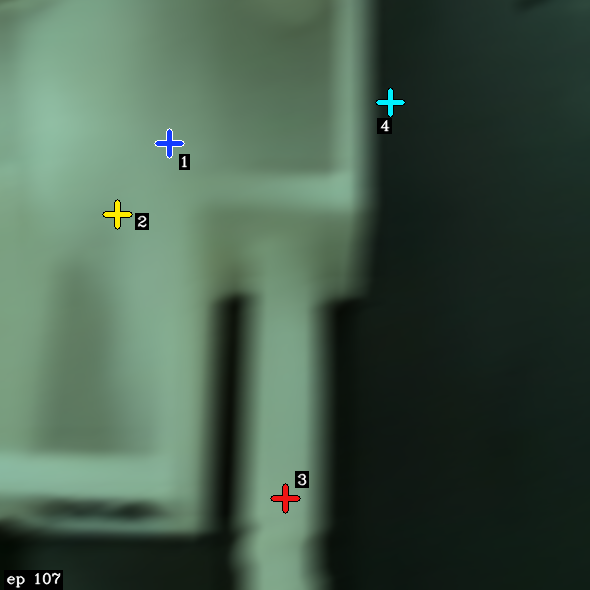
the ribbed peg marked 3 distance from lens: 109 millimetres
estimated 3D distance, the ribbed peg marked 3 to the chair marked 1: 60 millimetres
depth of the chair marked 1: 142 millimetres
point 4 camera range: 145 millimetres
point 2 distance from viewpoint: 139 millimetres
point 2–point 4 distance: 67 millimetres
